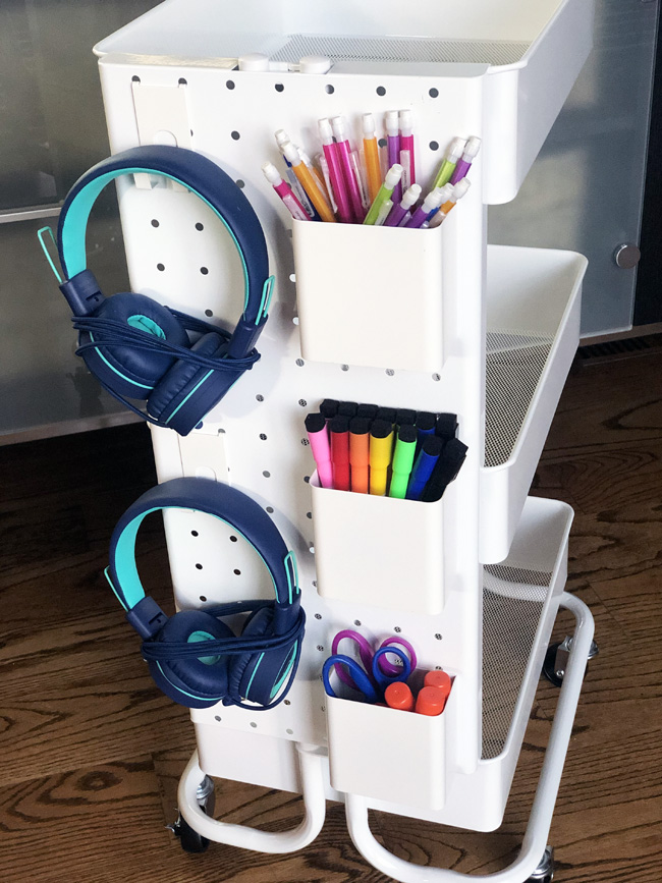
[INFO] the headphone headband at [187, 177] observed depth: 36.1 inches
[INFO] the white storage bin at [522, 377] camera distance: 49.8 inches
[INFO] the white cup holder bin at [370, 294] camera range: 35.9 inches
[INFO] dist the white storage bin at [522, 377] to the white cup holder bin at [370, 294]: 14.9 inches
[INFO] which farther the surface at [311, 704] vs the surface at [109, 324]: the surface at [311, 704]
